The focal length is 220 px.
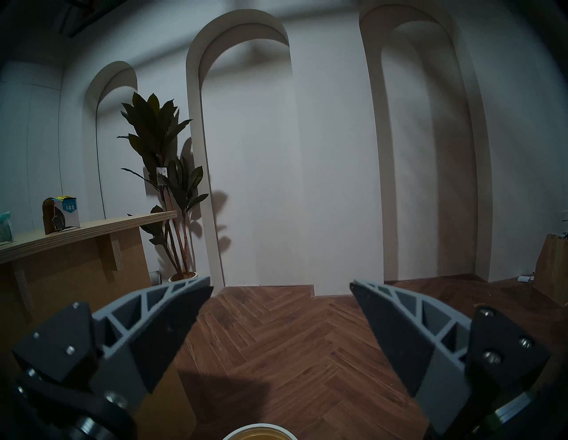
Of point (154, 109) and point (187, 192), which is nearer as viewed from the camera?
point (154, 109)

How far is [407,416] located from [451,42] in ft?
7.702

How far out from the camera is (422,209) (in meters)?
1.506

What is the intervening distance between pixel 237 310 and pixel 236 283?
440mm

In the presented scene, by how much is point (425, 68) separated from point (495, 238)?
1.323m

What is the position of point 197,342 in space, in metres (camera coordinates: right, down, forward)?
(-0.461, 0.676, 1.124)

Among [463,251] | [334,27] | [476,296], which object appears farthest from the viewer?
[463,251]

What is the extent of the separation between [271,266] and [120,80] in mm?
2341

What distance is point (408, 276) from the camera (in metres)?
1.595

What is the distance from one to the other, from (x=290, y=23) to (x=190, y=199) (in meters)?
1.454

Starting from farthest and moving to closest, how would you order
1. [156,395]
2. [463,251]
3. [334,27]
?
[463,251] → [334,27] → [156,395]

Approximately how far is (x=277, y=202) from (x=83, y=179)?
1925mm

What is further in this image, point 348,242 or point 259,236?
point 259,236

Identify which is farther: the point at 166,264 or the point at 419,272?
the point at 166,264

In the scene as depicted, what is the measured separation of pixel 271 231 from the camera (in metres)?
1.739

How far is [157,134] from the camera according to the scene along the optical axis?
1385 millimetres

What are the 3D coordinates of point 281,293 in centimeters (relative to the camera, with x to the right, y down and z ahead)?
(0.4, 56.0, 165.2)

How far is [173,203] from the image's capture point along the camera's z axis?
1579mm

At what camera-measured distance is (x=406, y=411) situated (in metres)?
0.592

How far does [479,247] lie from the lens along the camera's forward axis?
1.404 m

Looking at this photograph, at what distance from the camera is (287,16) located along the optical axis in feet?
4.261

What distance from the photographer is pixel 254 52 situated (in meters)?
1.556

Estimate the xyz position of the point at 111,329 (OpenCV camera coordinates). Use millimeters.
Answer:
(-56, 36, 62)
